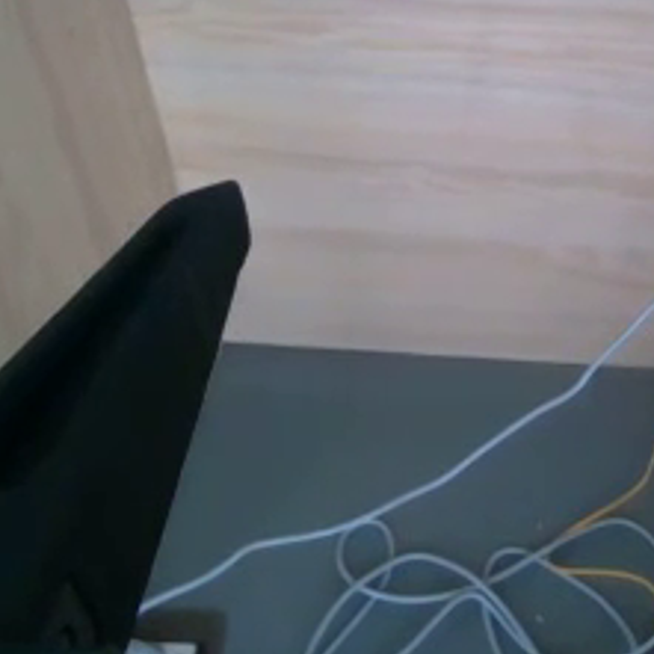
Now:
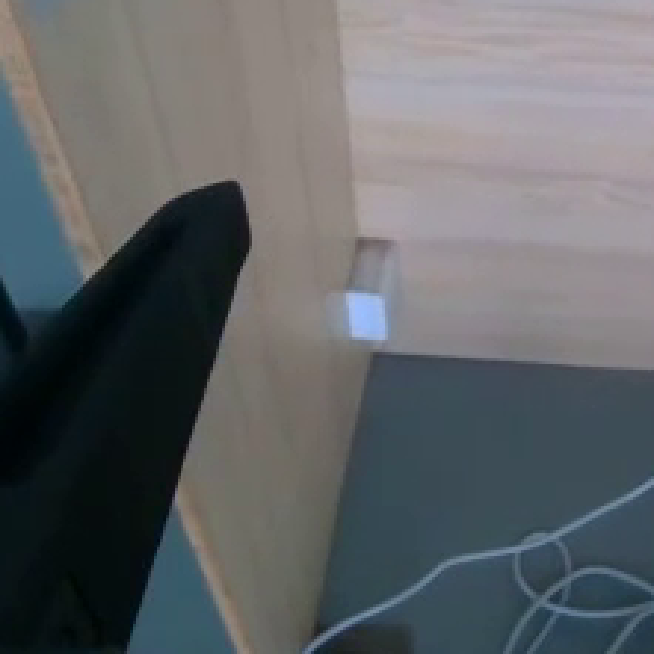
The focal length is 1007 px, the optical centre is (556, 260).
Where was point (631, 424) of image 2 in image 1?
[473, 411]
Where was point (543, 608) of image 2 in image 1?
[358, 593]
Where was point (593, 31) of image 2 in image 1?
[379, 14]
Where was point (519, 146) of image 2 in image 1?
[329, 131]
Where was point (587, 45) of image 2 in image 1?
[376, 29]
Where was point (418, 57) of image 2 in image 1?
[214, 42]
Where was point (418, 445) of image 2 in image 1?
[258, 429]
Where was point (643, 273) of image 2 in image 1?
[476, 260]
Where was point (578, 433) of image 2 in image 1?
[419, 419]
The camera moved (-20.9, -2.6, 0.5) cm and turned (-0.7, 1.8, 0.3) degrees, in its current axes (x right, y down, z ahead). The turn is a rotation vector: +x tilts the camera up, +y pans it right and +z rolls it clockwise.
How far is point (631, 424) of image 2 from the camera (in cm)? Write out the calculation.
Match in image 1: (473, 411)
Lens distortion: small
Without the rotation = (473, 411) rotated by (0.7, -1.8, -0.3) degrees = (442, 399)
Parallax in x = 442 - 631 = -189 px
Pixels from centre = 442 - 556 = -114 px
Depth = (focal length · move right - pixels from centre · move ahead) / parallax = (1007 · (-20.9) - (-114) · 0.5) / (-189) = (-21046.3 - (-57)) / (-189) = -20989.3 / (-189) = 111.1 cm
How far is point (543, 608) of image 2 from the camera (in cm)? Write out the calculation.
Match in image 1: (358, 593)
Lens distortion: small
Without the rotation = (358, 593) rotated by (0.7, -1.8, -0.3) degrees = (328, 583)
Parallax in x = 328 - 543 = -215 px
Pixels from centre = 328 - 556 = -228 px
Depth = (focal length · move right - pixels from centre · move ahead) / parallax = (1007 · (-20.9) - (-228) · 0.5) / (-215) = (-21046.3 - (-114)) / (-215) = -20932.3 / (-215) = 97.4 cm
